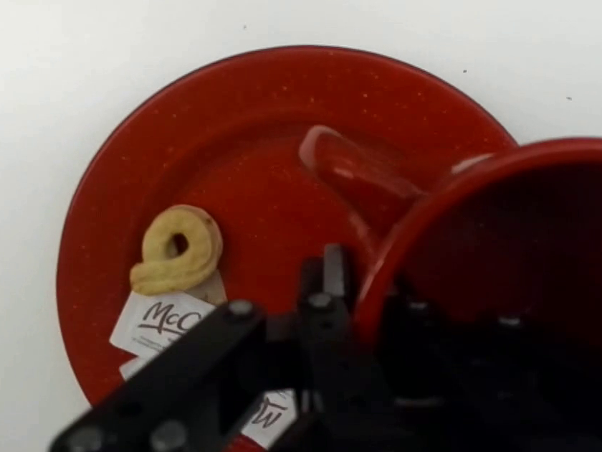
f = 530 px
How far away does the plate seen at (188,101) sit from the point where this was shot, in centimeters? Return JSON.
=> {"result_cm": 26.5}
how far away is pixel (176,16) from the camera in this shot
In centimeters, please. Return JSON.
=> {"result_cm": 26.4}
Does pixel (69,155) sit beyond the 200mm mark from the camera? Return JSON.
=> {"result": true}
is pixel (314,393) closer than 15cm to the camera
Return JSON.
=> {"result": true}
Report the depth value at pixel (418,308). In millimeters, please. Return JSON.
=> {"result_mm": 132}
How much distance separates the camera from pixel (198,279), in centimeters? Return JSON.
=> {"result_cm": 28.3}
